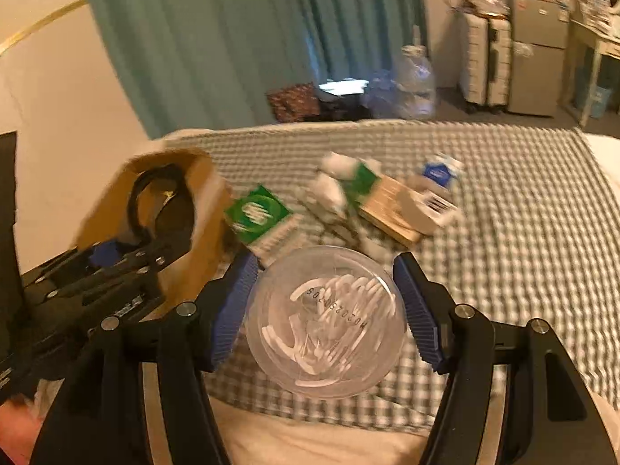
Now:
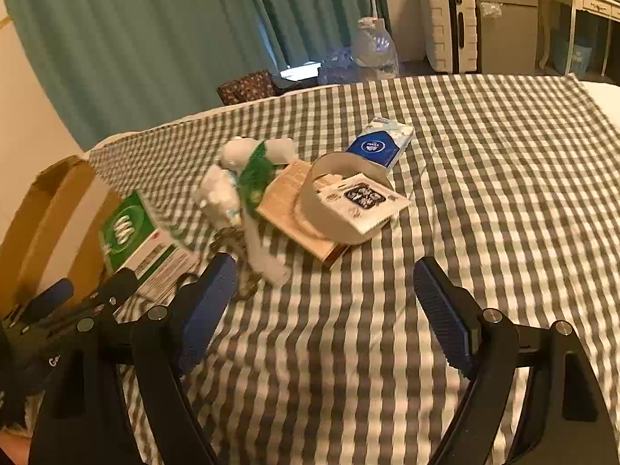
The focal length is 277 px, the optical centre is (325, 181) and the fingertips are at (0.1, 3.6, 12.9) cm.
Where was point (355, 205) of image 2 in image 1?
[433, 210]
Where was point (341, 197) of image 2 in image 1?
[423, 204]
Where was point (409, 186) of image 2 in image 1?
[458, 202]
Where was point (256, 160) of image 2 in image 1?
[361, 174]
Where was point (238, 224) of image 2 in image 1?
[343, 217]
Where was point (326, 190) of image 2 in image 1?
[415, 199]
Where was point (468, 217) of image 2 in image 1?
[495, 226]
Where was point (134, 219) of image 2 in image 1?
[266, 206]
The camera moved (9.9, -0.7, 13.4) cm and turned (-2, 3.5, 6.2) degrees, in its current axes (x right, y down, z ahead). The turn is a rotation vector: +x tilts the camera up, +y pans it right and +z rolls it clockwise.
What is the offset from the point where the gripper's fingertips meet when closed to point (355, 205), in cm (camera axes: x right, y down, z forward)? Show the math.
Match in image 1: (433, 210)
Lens distortion: too large to triangulate
Depth by eye: about 22.0 cm
Right of the camera = (x - centre x) * depth / focal length = (355 - 325) * 22.0 / 277 = 2.4 cm
Down from the camera = (y - centre y) * depth / focal length = (205 - 181) * 22.0 / 277 = 1.9 cm
From the fingertips = (right, down, depth) - fingertips = (2.4, 1.9, 22.0) - (0.1, 3.6, 12.9) = (2.3, -1.7, 9.1) cm
Between the fingers? no
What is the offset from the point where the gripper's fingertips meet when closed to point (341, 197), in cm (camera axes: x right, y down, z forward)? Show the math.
Match in image 1: (423, 204)
Lens distortion: too large to triangulate
Depth by eye: about 23.0 cm
Right of the camera = (x - centre x) * depth / focal length = (341 - 325) * 23.0 / 277 = 1.3 cm
Down from the camera = (y - centre y) * depth / focal length = (197 - 181) * 23.0 / 277 = 1.3 cm
From the fingertips = (right, down, depth) - fingertips = (1.3, 1.3, 23.0) - (0.1, 3.6, 12.9) = (1.2, -2.3, 10.1) cm
Between the fingers? no
